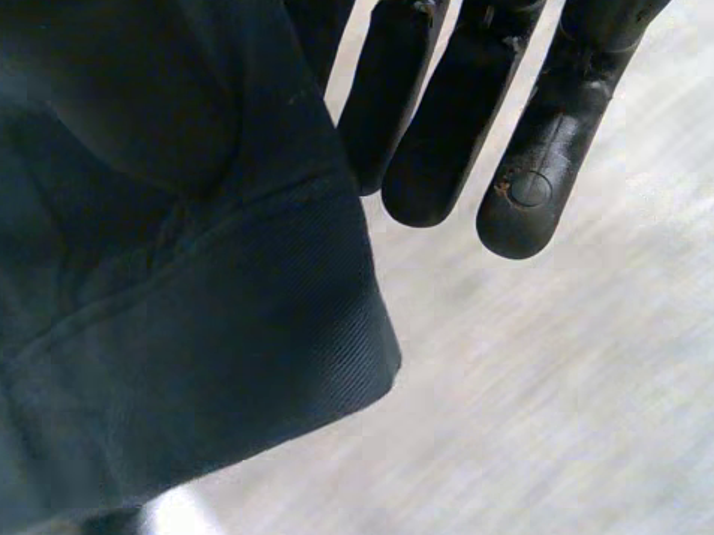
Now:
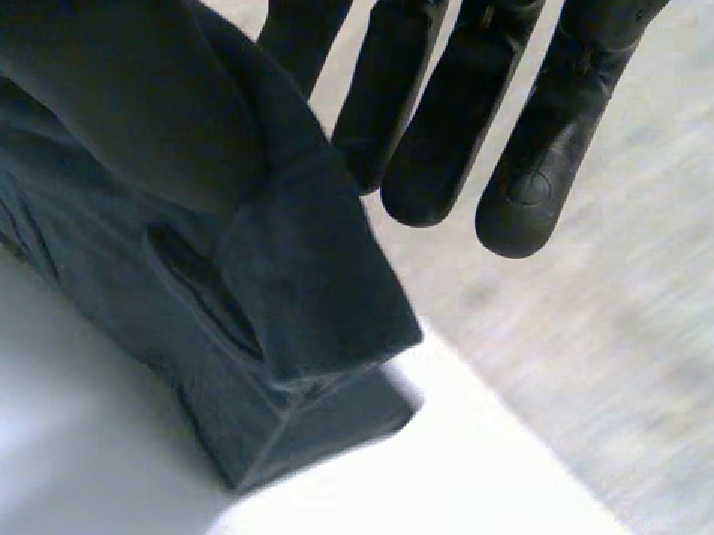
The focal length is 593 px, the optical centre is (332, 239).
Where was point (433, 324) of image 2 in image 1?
[204, 504]
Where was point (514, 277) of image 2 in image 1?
[282, 467]
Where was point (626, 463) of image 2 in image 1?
out of view
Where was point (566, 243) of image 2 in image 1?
[330, 441]
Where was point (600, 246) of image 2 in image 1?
[359, 447]
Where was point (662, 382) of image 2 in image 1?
out of view
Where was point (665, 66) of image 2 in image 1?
[422, 295]
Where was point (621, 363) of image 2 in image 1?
out of view
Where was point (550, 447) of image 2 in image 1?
out of view
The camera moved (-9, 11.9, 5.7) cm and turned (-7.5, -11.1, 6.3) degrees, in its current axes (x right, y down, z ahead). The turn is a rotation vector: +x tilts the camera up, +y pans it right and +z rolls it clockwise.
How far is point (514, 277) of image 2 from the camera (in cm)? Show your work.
In image 1: (282, 467)
Lens distortion: small
Corrected for the turn = (282, 467) rotated by (7.5, 11.1, -6.3) degrees = (417, 380)
Shift in y = 380 - 277 = 103 px
Pixels from centre = 380 - 239 = 141 px
Depth = (focal length * move down - pixels from centre * move ahead) / shift = (593 * 11.9 - 141 * 5.7) / 103 = (7056.7 - 803.7) / 103 = 6253 / 103 = 60.7 cm
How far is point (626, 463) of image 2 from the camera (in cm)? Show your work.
In image 1: out of view, so can't triangulate
Depth by eye: about 56.9 cm
